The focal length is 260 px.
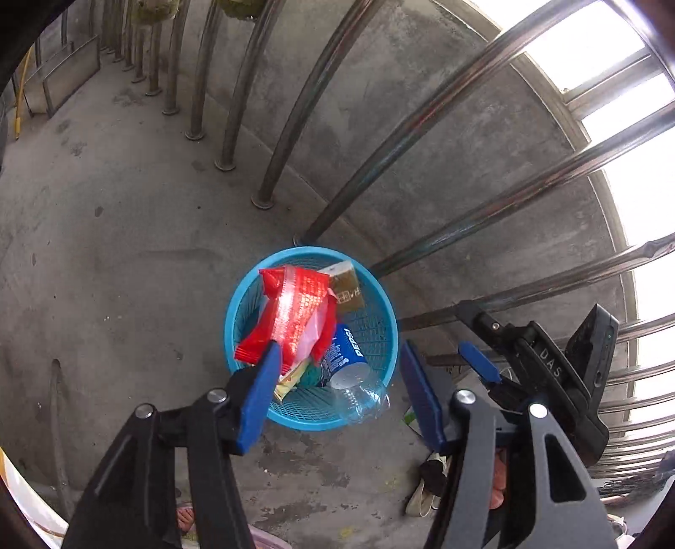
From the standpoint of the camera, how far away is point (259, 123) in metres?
0.526

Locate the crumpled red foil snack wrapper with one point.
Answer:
[295, 313]

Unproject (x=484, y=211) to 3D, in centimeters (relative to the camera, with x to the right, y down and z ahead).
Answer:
(19.8, -9.8, 30.1)

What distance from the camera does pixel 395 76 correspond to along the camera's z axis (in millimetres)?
306

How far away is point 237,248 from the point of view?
0.530m

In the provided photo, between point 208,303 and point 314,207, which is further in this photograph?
point 314,207

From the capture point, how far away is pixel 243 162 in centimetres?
56.9

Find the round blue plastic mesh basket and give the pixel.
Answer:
(380, 338)

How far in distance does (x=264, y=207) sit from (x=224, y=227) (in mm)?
105

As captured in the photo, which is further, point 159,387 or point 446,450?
point 159,387

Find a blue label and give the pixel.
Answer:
[344, 348]

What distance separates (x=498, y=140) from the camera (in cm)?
29.1

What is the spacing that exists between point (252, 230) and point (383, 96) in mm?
391

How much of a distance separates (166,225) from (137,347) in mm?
265

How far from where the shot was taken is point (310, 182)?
0.594 meters

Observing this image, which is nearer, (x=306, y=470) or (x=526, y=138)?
(x=526, y=138)

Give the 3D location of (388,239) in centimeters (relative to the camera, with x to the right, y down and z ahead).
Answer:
(11.8, -10.2, 58.5)

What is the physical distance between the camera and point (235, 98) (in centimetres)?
34.2

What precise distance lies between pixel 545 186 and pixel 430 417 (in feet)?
0.979

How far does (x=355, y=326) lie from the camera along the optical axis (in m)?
0.440
